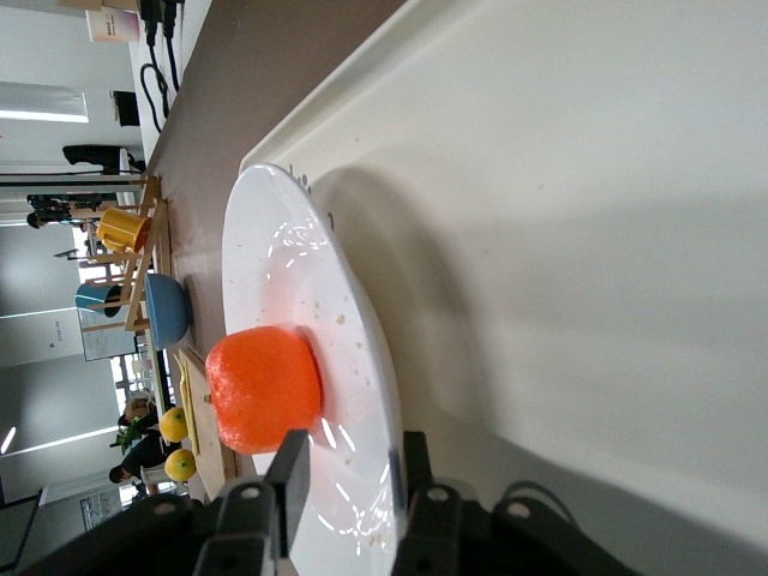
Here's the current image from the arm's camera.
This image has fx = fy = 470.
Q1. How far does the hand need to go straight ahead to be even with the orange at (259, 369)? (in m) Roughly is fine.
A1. 0.08 m or so.

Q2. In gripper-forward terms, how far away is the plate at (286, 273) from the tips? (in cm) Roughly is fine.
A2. Around 12 cm to go.

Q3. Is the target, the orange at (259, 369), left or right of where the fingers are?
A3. Left, I think.

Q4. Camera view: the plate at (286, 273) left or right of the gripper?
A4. From what I can see, left.

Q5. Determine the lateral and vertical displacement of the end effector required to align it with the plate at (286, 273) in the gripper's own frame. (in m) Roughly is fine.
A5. The gripper should go 0.05 m left and 0.06 m up.

